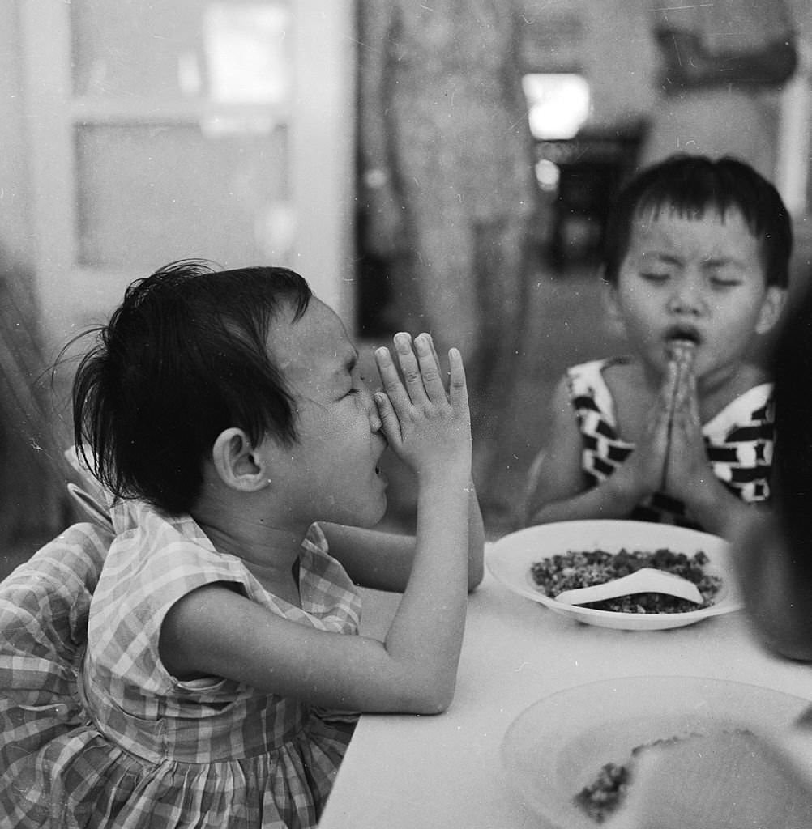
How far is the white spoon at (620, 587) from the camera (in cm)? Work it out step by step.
Opposite edges: (556, 596), (702, 594)
True span parallel to the image plane ≈ 12.6 cm
Span in pixels = √((702 − 556)² + (596 − 594)²) = 146 px
Focal length ≈ 910 px
Depth = focal length × true span / span in pixels = 910 × 12.6 / 146 = 78.5 cm
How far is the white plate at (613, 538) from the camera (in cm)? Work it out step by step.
Opposite edges: (490, 575), (730, 575)
True span parallel to the image plane ≈ 24.8 cm
Span in pixels = 730 − 490 = 240 px
Depth = focal length × true span / span in pixels = 910 × 24.8 / 240 = 94.0 cm
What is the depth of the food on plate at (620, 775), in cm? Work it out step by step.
Opposite edges: (595, 821), (692, 733)
True span parallel to the image plane ≈ 7.7 cm
Span in pixels = √((692 − 595)² + (821 − 733)²) = 131 px
Depth = focal length × true span / span in pixels = 910 × 7.7 / 131 = 53.5 cm
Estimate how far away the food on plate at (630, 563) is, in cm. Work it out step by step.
Opposite edges: (533, 581), (722, 581)
True span parallel to the image plane ≈ 18.0 cm
Span in pixels = 722 − 533 = 189 px
Depth = focal length × true span / span in pixels = 910 × 18.0 / 189 = 86.7 cm
